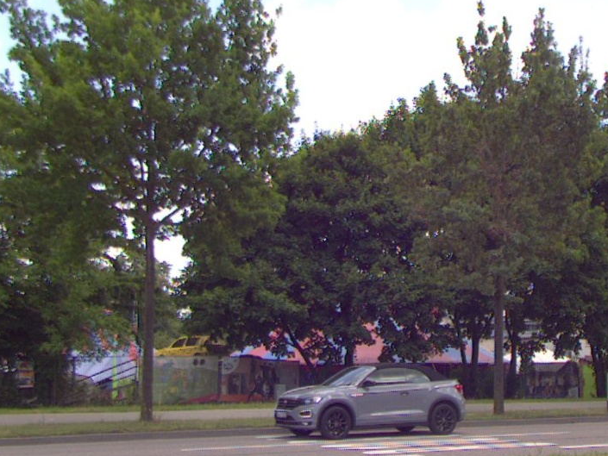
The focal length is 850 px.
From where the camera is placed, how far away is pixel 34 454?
13.0 meters

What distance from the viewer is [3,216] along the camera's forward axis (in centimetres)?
3164

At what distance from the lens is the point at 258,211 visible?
2001 centimetres

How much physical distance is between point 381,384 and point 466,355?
28145 mm

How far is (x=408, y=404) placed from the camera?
1758cm

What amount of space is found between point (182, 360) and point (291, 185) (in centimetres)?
794

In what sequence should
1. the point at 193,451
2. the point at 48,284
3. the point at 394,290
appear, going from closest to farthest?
the point at 193,451 → the point at 48,284 → the point at 394,290

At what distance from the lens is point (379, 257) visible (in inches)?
1258

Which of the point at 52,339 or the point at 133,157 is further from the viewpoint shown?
the point at 52,339

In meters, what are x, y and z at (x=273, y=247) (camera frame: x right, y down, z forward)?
(-1.10, 0.77, 32.93)

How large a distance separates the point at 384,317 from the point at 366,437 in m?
16.6

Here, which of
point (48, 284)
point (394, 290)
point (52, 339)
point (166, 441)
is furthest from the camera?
point (394, 290)

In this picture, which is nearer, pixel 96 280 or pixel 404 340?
pixel 96 280

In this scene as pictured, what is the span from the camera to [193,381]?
3339 centimetres

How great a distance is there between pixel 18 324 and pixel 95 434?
14030mm

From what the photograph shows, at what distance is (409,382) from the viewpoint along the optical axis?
57.9ft

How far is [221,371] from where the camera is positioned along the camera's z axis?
3402 cm

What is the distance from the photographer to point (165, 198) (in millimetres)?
20915

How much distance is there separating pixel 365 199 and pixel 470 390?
49.7ft

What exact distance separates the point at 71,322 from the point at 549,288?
76.4 ft

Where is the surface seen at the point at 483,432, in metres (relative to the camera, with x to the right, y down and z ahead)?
(3.55, 3.86, 16.25)

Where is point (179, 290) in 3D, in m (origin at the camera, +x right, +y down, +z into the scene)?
(-4.93, 2.47, 34.43)

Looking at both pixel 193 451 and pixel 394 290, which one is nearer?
pixel 193 451
